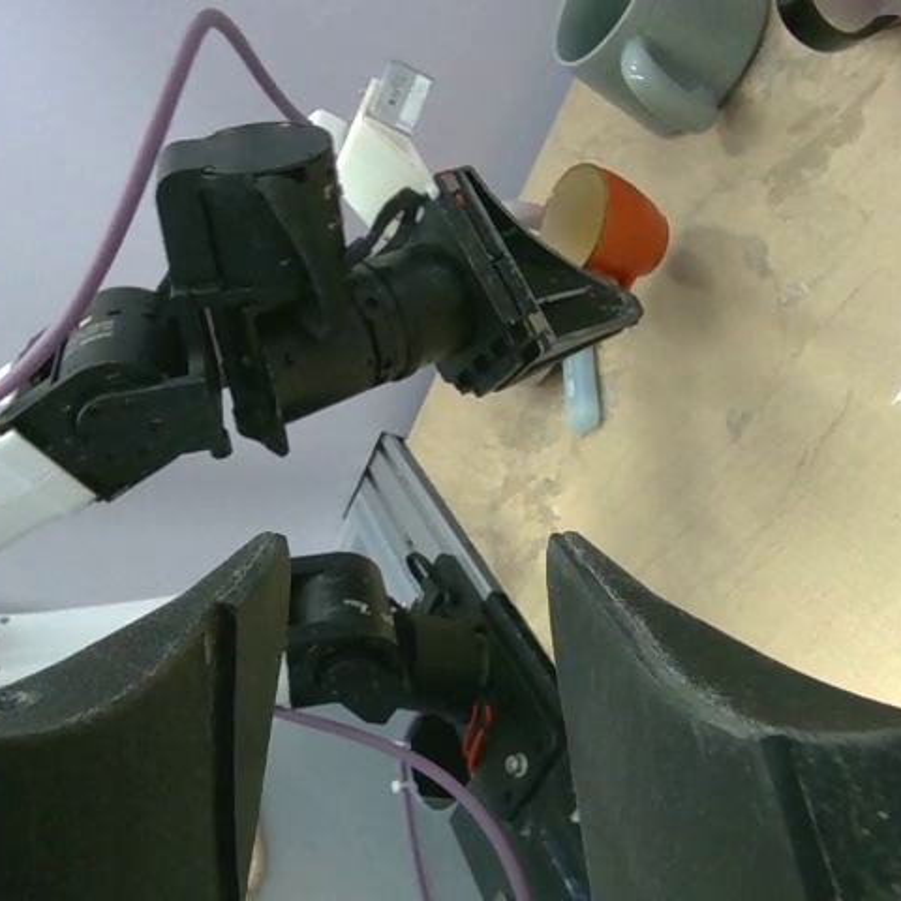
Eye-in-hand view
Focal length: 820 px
Would the handle near <678, 104> remain out ahead of the end effector after it moves 0.2 metres forward?
=> Yep
How far left/right must the TCP travel to sit in line with the orange mug?
=> Right: 0.095 metres
In image terms, is the handle near <678, 104> left of the end effector?
=> Nope
How far in front of the end effector tip, along its axis, is the orange mug?
=> 0.274 metres
